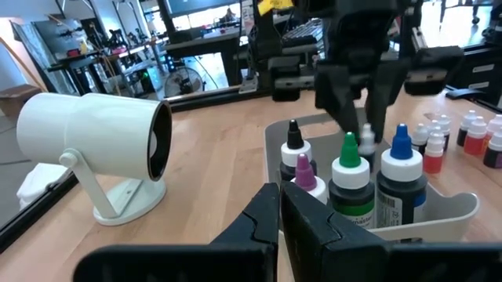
<question>Is the matte white cylinder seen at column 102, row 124 narrow enough to fit between fingers that open to 20 centimetres? Write 1 for yes and 0 for no.</question>
<answer>1</answer>
<question>Please say whether the matte white cylinder appears left or right of the tray seen at column 450, row 212 in the photo.</question>
<answer>Left.</answer>
<question>Using the matte white cylinder as the baseline, is the tray seen at column 450, row 212 closer to the camera or farther from it?</question>
<answer>Closer.</answer>
<question>Compared with the black-tipped bottle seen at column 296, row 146, is the matte white cylinder on the right or the left in the picture?</question>
<answer>Left.</answer>
<question>Within the camera frame, is the tray seen at column 450, row 212 situated up or down from the black-tipped bottle?</question>
<answer>Down.</answer>
